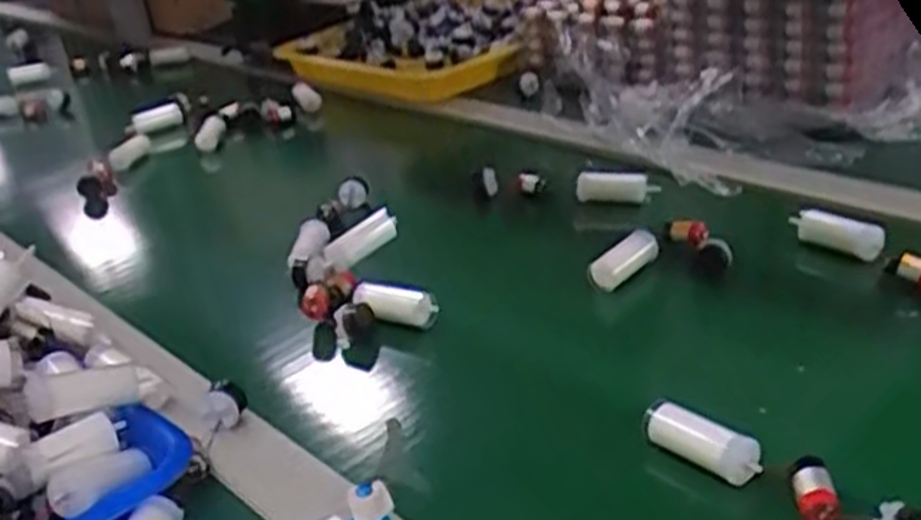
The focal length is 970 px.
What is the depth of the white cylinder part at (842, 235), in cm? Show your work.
Edges: (789, 217), (884, 247)
Real span ≈ 6.4 cm
Apparent span = √((884 − 789)² + (247 − 217)²) = 100 px
Distance from the camera = focal length × real span ÷ apparent span = 970 × 6.4 ÷ 100 = 62.1 cm
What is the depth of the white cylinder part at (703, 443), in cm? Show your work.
Edges: (645, 411), (763, 470)
Real span ≈ 6.1 cm
Apparent span = √((763 − 645)² + (470 − 411)²) = 132 px
Distance from the camera = focal length × real span ÷ apparent span = 970 × 6.1 ÷ 132 = 44.8 cm
